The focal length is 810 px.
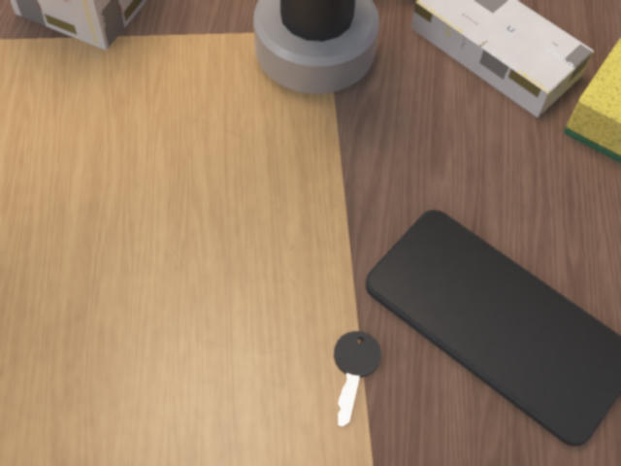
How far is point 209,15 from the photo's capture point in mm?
585

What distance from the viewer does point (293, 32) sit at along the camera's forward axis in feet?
1.734

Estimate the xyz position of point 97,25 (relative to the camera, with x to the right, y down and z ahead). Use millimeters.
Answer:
(-142, -138, 544)

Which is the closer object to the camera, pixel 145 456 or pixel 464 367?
pixel 145 456

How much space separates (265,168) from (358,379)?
5.95 inches

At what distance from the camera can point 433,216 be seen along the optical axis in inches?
19.58

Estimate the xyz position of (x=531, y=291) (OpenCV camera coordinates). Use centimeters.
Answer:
(12.8, 3.4, 47.4)

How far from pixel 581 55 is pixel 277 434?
319 mm

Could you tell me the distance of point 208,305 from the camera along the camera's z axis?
0.471 metres

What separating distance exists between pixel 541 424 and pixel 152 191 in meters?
0.267

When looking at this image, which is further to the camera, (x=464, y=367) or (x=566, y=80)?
(x=566, y=80)

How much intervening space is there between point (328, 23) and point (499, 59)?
0.117 m

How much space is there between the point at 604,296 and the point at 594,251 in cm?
3.0

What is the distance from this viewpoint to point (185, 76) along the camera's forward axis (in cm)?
55.5

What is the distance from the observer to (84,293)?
472 mm

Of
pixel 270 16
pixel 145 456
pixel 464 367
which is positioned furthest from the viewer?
pixel 270 16

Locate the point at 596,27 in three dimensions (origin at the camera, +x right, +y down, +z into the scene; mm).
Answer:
(208, -149, 592)

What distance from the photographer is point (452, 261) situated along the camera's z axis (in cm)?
48.2

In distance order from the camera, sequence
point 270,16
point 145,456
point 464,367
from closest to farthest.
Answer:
point 145,456
point 464,367
point 270,16

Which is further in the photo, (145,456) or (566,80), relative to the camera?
(566,80)

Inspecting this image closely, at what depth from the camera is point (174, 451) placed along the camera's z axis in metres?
0.428

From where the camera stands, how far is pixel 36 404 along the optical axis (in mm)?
438

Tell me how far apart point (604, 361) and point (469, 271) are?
3.52 inches
